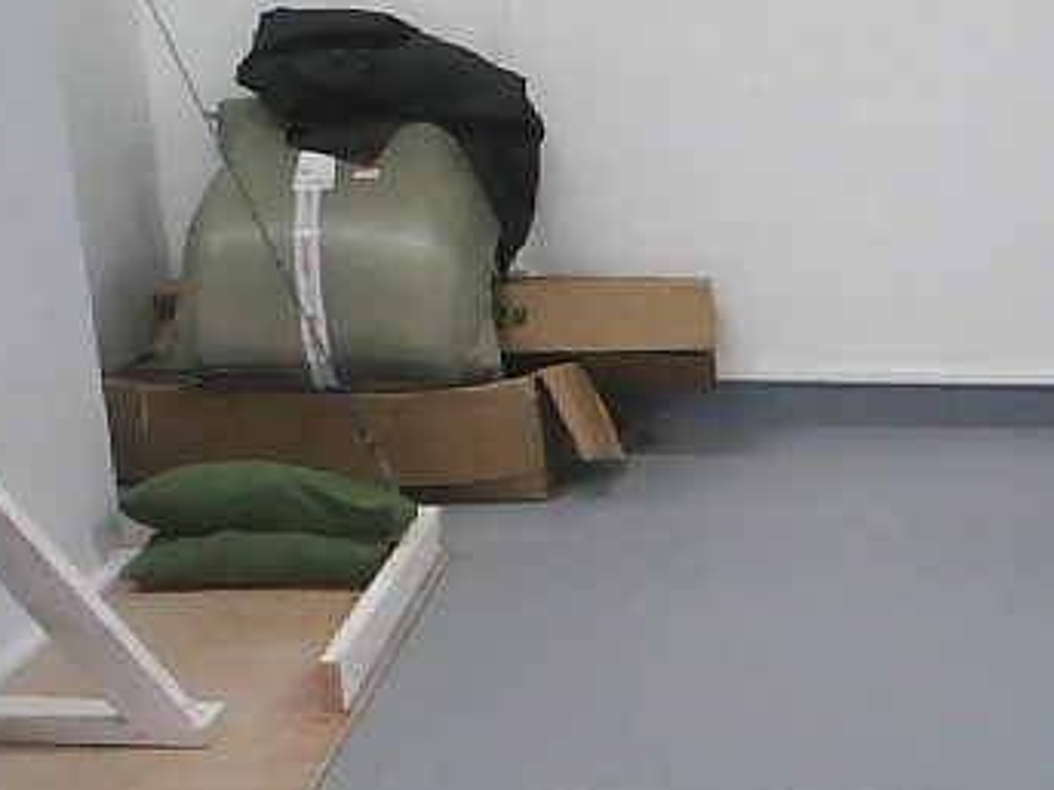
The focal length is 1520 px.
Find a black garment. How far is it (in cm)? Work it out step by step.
Location: (345, 75)
Edges: (258, 24), (536, 187)
Size in the image = sqrt((536 - 258)^2 + (187 - 24)^2) = 322 px
True size: about 62.2 cm
Depth = focal length * true size / size in the image = 1520 * 62.2 / 322 = 293.6 cm
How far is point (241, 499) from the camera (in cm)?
250.5
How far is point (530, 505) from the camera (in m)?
2.96
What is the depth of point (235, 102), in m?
3.13
